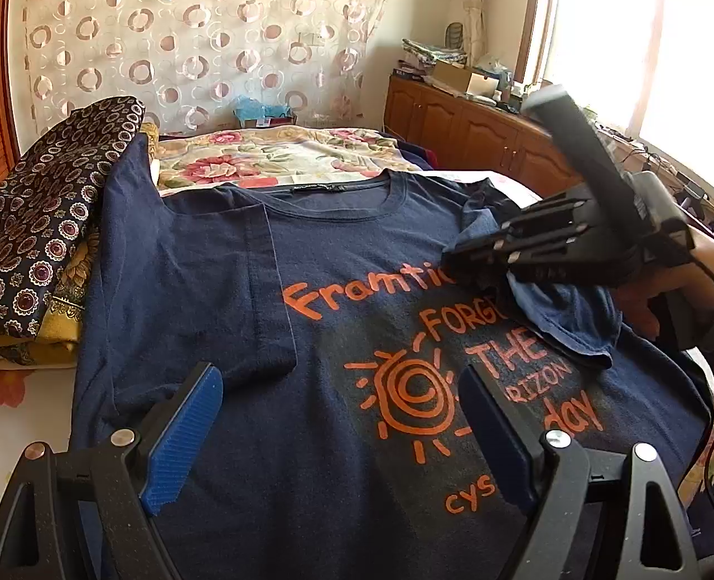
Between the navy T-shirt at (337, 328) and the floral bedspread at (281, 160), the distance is 1.021 m.
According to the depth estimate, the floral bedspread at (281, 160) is 1.095 m from the camera.
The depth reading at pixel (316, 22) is 1.557 m.
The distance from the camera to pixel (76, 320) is 0.146 m.
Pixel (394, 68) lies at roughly 1.952 m from the camera.
